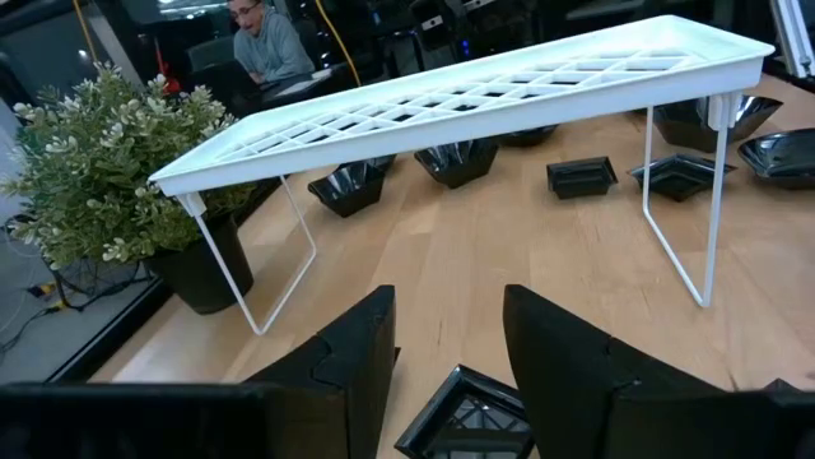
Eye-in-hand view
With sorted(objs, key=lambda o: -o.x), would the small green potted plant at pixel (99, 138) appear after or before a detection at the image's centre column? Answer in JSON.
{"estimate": "after"}
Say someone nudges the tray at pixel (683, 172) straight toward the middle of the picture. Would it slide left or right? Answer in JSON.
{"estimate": "left"}
